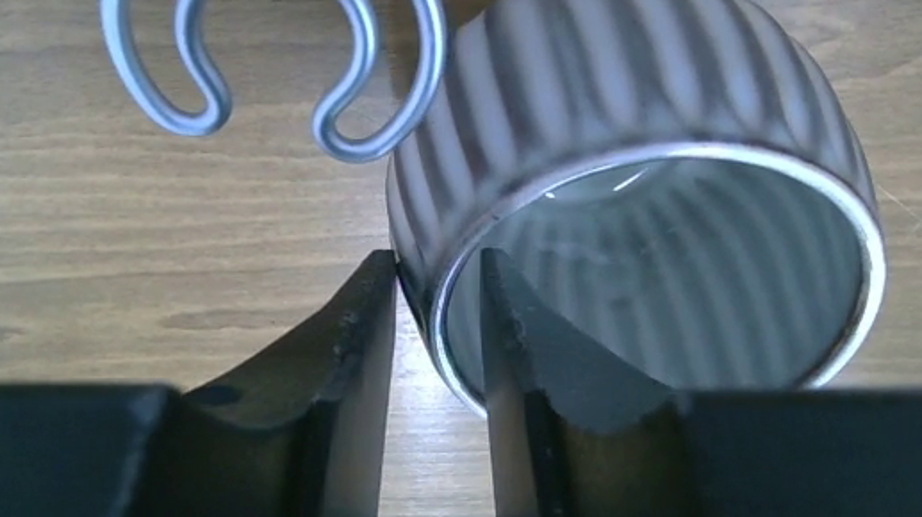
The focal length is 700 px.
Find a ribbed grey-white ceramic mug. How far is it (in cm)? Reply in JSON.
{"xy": [635, 98], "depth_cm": 11.1}
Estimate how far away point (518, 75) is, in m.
0.122
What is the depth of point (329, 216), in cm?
21.0
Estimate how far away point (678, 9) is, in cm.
12.3
